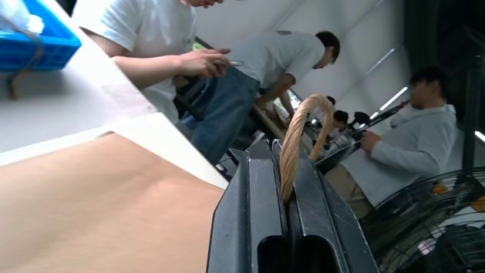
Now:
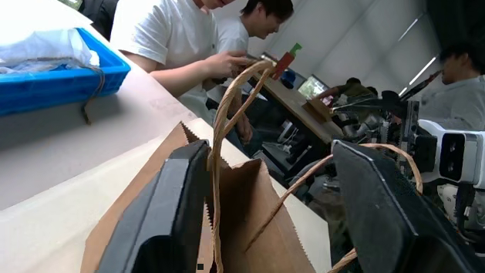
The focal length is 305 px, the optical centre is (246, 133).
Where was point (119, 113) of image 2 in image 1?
[60, 93]
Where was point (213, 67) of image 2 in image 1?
[185, 62]
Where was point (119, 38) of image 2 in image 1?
[82, 15]
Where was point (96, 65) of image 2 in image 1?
[36, 32]
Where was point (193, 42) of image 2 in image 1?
[166, 33]
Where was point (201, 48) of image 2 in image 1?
[175, 41]
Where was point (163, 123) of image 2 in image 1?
[113, 112]
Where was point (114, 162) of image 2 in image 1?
[36, 148]
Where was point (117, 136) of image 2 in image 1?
[50, 118]
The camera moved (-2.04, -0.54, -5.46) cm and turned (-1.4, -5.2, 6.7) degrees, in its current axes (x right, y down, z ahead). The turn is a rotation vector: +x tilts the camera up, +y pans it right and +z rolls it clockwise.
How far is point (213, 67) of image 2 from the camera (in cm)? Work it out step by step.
In image 1: (185, 62)
Lens distortion: small
With the camera's turn undone = (185, 62) rotated by (1.4, 5.2, -6.7) degrees = (205, 61)
Disparity in x = 205 − 213 = -8 px, too small to triangulate
Estimated depth ≈ 93.3 cm
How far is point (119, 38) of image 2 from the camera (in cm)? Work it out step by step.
In image 1: (82, 15)
Lens distortion: small
With the camera's turn undone = (82, 15) rotated by (1.4, 5.2, -6.7) degrees = (102, 30)
Disparity in x = 102 − 119 = -17 px
Pixels from centre = 102 − 246 = -144 px
Depth = (focal length × move right − pixels from centre × move ahead) ÷ disparity = (305 × (-2.04) − (-144) × (-5.46)) ÷ (-17) = (-622.2 − 786.24) ÷ (-17) = -1408.44 ÷ (-17) = 82.8 cm
